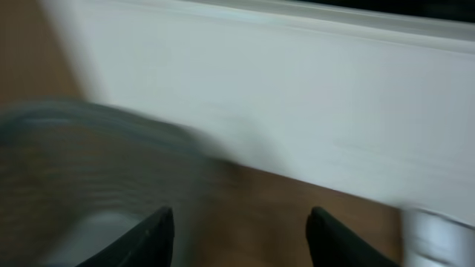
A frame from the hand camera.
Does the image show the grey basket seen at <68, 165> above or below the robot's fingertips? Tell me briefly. In the image, the grey basket seen at <68, 165> is above the robot's fingertips.
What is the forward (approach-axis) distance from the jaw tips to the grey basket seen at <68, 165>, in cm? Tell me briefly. Close to 26.3 cm.
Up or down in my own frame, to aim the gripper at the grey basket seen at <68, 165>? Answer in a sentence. It's down in the gripper's frame.
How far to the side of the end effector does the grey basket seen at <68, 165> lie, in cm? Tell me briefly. Roughly 28.5 cm to the left.
